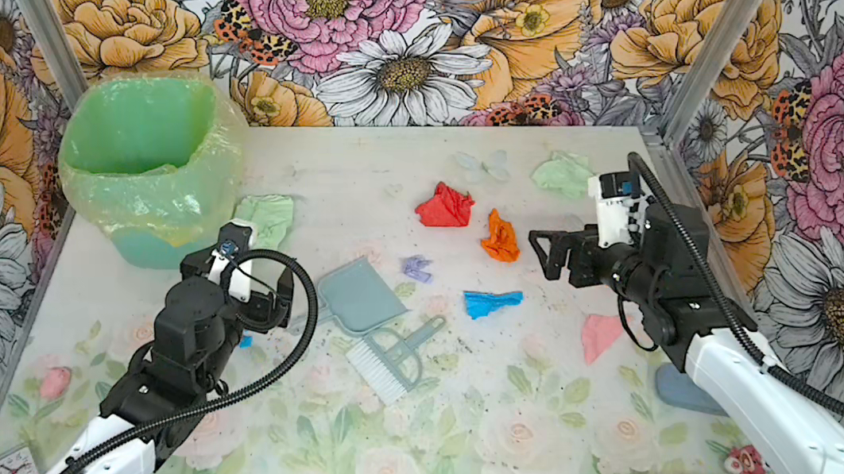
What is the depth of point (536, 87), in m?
1.205
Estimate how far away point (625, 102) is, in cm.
123.6
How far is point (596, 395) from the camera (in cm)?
89.7
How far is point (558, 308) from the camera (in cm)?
98.6
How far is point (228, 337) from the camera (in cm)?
66.6
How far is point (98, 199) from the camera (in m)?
0.807
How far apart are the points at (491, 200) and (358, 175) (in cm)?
25.7
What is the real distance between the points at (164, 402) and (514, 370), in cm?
54.4
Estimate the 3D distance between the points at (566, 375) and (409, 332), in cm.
24.3
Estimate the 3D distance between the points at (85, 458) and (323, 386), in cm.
42.2
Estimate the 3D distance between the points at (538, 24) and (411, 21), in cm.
23.0
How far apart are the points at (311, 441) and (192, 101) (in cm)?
53.8
